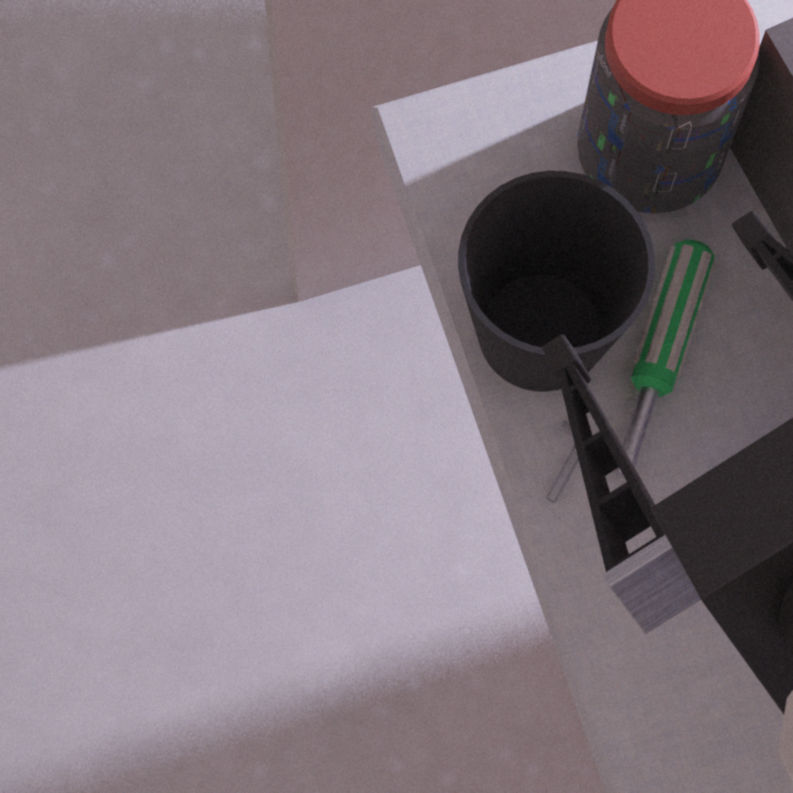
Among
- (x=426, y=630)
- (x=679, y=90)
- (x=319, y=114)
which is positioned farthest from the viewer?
(x=426, y=630)

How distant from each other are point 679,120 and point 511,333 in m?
0.141

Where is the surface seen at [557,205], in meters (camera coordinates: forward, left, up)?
(1.035, -0.073, 0.087)

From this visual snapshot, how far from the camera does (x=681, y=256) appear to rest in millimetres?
1080

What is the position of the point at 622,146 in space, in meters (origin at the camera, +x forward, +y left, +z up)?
(1.043, -0.104, 0.115)

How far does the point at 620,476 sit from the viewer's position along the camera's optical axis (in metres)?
1.069

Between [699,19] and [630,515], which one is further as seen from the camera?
[699,19]

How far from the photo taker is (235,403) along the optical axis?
1821 millimetres

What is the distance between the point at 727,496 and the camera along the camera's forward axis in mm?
605

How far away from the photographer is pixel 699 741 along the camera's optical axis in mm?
1032

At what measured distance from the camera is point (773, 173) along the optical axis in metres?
1.076

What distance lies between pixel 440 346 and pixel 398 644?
9.72 inches

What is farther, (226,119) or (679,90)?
(226,119)

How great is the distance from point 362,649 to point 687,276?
2.460ft

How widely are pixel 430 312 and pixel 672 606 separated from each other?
1.214 meters

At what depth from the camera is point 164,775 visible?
1732mm

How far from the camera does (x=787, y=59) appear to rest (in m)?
1.002
